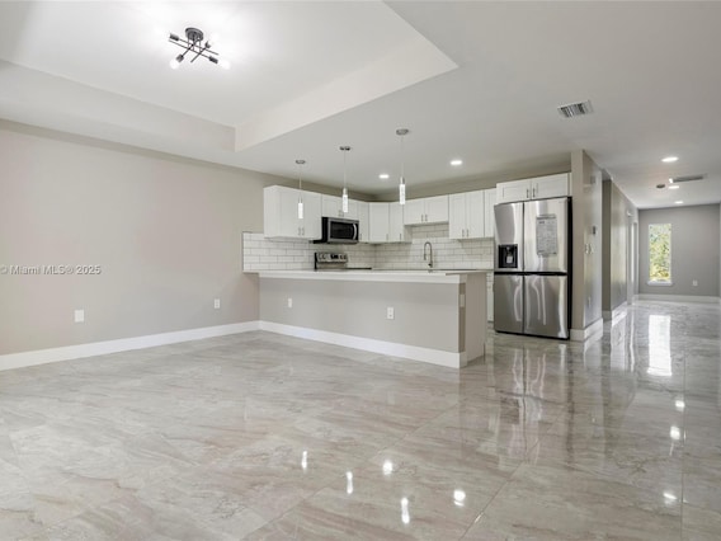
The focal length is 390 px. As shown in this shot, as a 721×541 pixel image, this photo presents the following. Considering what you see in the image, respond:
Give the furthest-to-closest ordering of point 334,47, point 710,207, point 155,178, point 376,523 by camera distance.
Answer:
point 710,207, point 155,178, point 334,47, point 376,523

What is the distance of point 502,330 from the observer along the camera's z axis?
5.54 meters

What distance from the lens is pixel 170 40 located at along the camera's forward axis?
2.64 metres

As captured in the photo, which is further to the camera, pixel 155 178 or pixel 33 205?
pixel 155 178

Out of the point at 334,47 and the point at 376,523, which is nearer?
the point at 376,523

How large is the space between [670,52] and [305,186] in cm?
493

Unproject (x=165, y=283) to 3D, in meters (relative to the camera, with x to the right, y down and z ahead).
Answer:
(-2.42, 0.16, 4.76)

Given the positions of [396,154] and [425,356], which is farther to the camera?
[396,154]

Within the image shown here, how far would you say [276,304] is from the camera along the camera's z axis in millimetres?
5589

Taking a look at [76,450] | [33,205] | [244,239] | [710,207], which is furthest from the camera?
[710,207]

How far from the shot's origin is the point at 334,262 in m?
6.94

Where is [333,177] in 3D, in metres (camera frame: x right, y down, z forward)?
(-0.44, -1.49, 6.23)

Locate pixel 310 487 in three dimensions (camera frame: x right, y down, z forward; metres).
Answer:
(-0.22, 0.95, 1.71)

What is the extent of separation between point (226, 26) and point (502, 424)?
3144 millimetres

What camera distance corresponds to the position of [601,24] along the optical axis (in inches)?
91.0

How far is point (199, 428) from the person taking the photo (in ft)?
7.61

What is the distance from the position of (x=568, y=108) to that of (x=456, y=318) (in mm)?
2101

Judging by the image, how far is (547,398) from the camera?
2905mm

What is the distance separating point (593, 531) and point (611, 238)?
649 centimetres

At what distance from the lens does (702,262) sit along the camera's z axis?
989cm

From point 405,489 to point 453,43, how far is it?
2.52m

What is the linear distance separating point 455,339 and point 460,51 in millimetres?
2371

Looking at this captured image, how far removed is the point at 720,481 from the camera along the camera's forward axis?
1817mm
